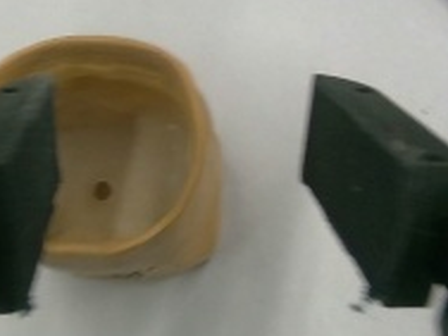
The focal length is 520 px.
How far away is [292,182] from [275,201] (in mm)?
10

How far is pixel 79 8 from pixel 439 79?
0.16 metres

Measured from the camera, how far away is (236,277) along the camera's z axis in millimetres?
202

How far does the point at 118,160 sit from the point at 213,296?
0.211 ft

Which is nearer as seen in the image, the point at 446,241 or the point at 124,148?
the point at 446,241

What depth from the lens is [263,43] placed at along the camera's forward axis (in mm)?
226

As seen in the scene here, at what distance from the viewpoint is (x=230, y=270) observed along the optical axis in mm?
202

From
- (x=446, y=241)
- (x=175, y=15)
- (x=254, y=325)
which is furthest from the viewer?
(x=175, y=15)

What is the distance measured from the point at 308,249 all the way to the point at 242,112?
0.200ft

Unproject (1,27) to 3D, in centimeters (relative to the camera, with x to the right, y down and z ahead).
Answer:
(-11.2, -7.1, 24.5)

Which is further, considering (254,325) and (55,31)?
(55,31)

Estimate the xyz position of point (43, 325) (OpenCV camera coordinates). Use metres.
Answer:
(-0.073, 0.064, 0.204)

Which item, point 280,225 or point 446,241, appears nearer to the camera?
point 446,241

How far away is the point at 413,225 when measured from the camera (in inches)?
3.34

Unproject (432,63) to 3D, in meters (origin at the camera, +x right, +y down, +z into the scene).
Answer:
(0.081, -0.042, 0.215)

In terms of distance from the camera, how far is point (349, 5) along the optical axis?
0.23m

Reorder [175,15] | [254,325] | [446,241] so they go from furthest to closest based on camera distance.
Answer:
[175,15] > [254,325] > [446,241]

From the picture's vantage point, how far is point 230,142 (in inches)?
8.49

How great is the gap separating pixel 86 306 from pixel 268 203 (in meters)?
0.08

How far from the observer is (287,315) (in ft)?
0.64

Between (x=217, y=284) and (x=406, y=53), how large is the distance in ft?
0.39

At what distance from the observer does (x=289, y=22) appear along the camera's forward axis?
227mm

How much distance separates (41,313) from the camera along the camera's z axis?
20.6 centimetres
